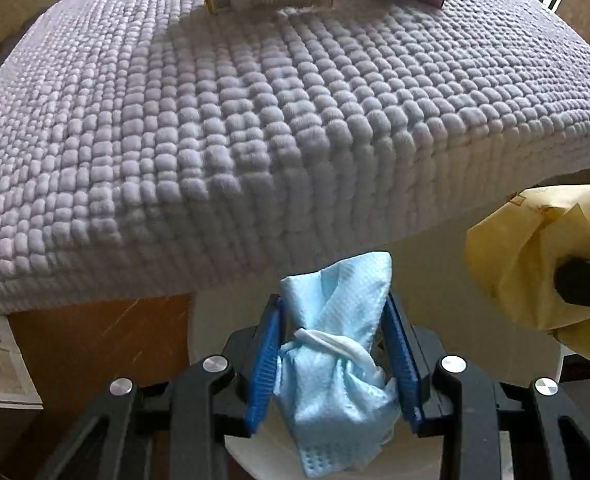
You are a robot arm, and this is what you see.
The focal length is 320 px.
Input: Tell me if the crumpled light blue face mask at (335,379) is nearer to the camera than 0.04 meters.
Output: no
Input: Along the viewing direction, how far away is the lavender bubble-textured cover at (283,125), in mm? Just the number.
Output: 129
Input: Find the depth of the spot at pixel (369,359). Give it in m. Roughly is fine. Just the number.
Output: 0.10
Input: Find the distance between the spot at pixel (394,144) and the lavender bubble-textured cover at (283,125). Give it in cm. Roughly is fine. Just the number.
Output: 5
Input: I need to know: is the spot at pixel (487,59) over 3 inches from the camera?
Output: yes
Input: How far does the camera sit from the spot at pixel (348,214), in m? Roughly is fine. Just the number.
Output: 0.14
